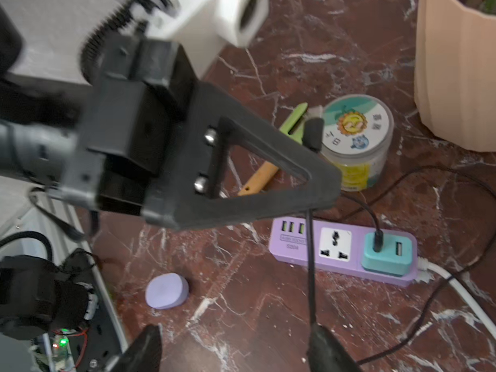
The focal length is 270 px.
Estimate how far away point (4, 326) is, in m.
0.311
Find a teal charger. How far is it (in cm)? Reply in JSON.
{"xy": [386, 253], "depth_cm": 25.5}
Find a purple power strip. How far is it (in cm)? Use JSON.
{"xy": [340, 249], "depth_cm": 31.5}
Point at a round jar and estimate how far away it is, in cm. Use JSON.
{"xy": [356, 135], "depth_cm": 30.5}
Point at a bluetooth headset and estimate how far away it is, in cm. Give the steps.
Pixel: (167, 291)
Edge pixels: (144, 297), (188, 285)
Size in pixels = √((188 - 144)² + (297 - 285)²) = 46 px
Real size ≈ 6.5 cm
Depth = focal length · real size / size in pixels = 270 · 6.5 / 46 = 38.2 cm
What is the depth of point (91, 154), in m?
0.097
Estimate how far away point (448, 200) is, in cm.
32.3
